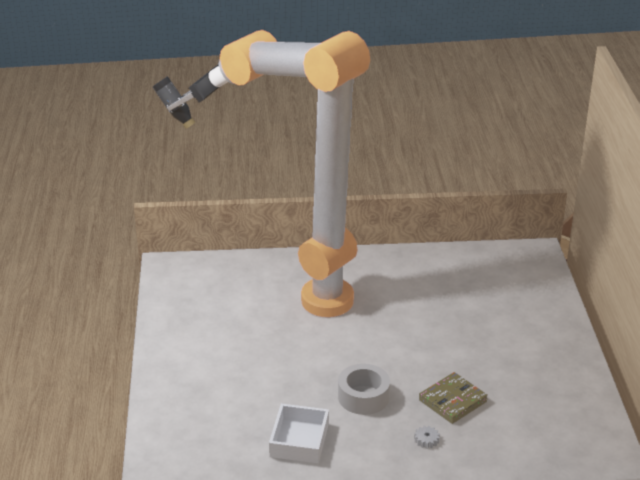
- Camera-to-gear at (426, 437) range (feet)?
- 8.4ft or so.
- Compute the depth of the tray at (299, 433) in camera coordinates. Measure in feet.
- About 8.4ft.
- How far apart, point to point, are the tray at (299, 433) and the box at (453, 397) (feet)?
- Around 1.1ft, point to point.
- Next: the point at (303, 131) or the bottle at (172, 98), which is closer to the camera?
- That would be the bottle at (172, 98).
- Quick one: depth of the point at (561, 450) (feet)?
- 8.3ft from the camera.
